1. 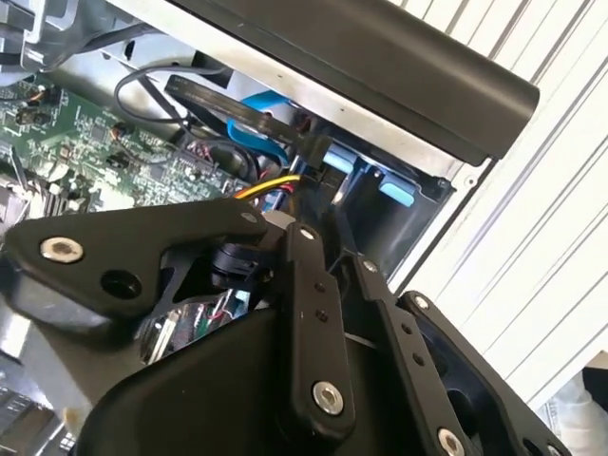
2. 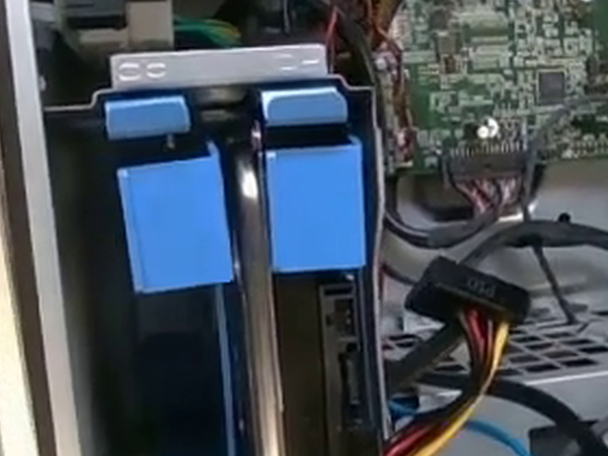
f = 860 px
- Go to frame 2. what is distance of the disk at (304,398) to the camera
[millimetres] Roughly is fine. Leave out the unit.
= 190
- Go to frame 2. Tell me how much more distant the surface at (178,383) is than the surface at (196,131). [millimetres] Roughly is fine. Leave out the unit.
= 142
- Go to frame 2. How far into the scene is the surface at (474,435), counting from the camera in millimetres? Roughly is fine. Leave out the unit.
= 252
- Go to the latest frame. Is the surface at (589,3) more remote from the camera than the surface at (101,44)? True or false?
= true
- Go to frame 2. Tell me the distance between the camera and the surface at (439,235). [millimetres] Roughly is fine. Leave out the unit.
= 324
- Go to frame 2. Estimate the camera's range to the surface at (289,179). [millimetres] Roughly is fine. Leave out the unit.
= 181
